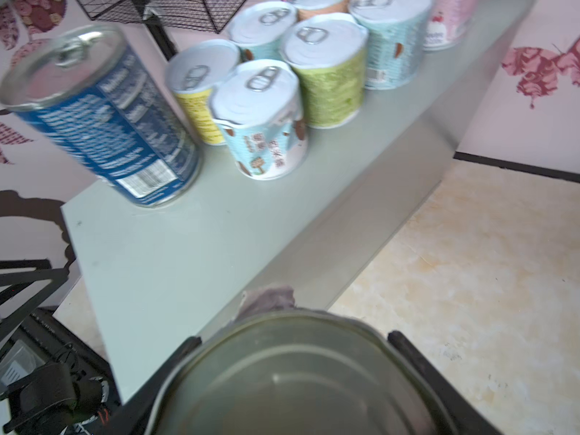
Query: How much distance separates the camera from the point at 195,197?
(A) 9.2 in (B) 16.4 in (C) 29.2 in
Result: (A)
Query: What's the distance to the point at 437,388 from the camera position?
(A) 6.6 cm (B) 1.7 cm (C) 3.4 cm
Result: (A)
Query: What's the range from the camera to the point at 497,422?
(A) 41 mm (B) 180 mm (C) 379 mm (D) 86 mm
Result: (C)
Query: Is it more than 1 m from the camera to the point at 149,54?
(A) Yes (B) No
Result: (B)
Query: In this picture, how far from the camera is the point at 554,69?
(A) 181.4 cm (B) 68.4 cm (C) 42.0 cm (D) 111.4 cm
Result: (C)
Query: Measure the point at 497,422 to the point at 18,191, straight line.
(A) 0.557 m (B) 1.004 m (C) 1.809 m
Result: (B)
